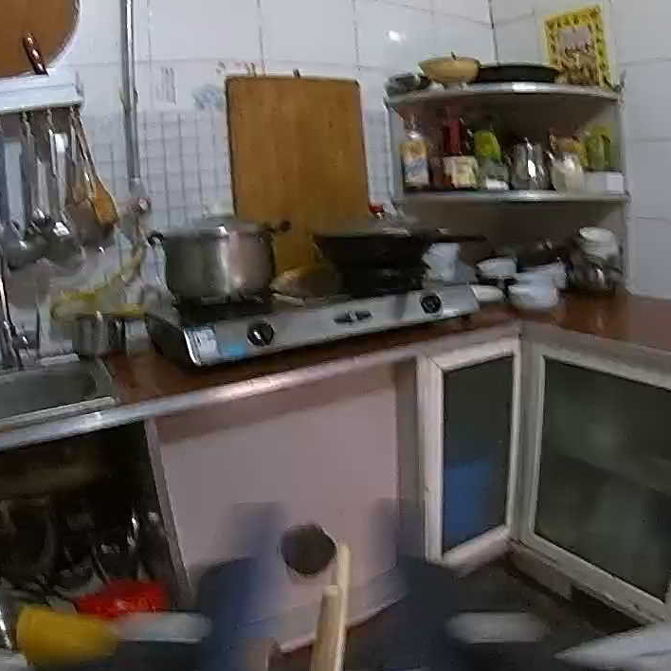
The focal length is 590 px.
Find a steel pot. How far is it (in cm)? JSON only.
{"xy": [219, 257], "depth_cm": 117.6}
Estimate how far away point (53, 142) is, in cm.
125.3
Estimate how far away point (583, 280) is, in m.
1.67
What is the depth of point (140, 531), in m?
1.30
